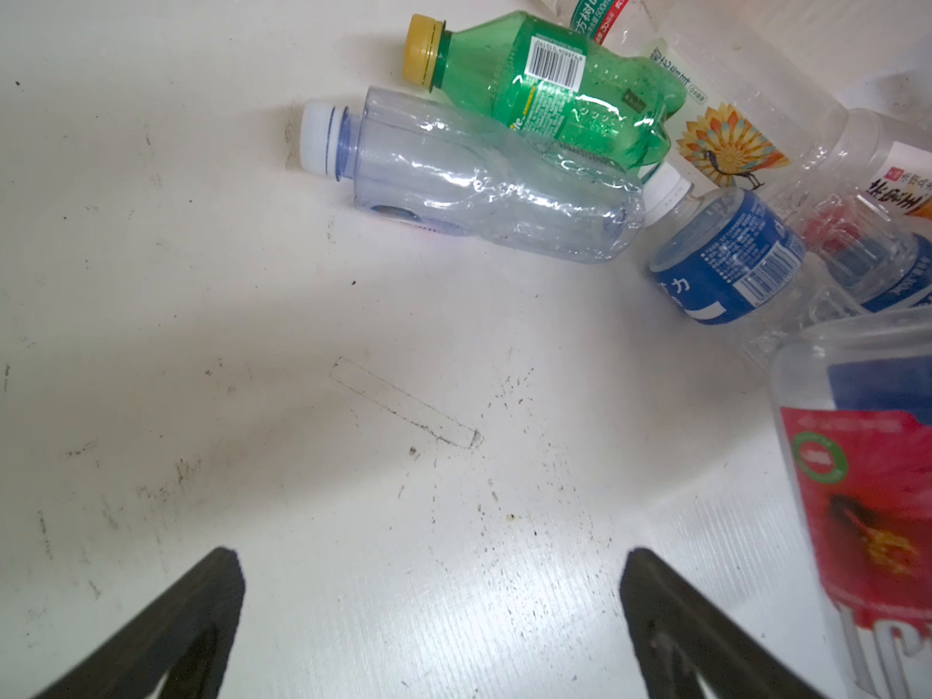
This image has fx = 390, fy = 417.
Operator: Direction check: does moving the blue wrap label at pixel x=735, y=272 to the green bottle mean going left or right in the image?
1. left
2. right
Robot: 1
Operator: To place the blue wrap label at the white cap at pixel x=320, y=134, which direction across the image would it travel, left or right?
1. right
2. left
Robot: 2
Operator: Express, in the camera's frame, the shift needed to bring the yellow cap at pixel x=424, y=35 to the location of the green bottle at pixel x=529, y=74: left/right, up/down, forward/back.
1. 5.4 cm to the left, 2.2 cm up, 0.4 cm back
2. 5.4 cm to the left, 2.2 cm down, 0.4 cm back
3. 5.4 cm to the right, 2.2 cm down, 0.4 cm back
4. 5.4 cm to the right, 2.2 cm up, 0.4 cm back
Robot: 3
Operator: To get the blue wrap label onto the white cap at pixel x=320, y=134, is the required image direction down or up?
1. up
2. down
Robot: 1
